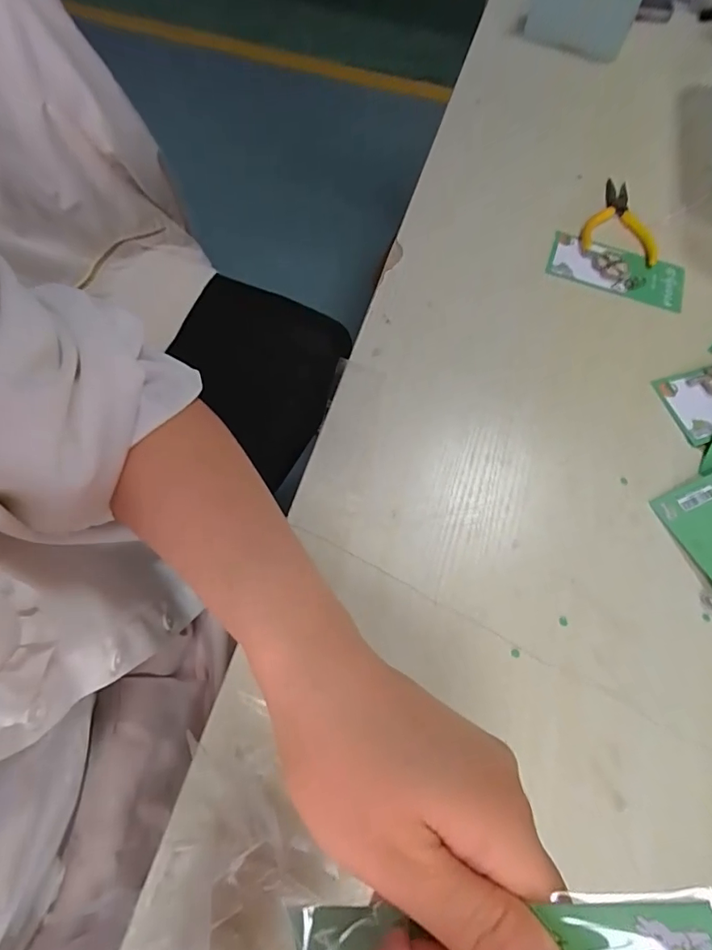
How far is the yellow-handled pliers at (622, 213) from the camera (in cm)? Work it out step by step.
Opposite edges: (578, 238), (658, 257)
Physical size parallel to the image plane ≈ 8.5 cm
Apparent size = √((658 − 578)² + (257 − 238)²) = 82 px
Focal length ≈ 480 px
Distance = focal length × physical size ÷ apparent size = 480 × 8.5 ÷ 82 = 49.8 cm
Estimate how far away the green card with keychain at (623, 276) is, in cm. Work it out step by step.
Opposite edges: (550, 252), (683, 292)
Physical size parallel to the image plane ≈ 13.6 cm
Apparent size = √((683 − 550)² + (292 − 252)²) = 139 px
Distance = focal length × physical size ÷ apparent size = 480 × 13.6 ÷ 139 = 47.0 cm
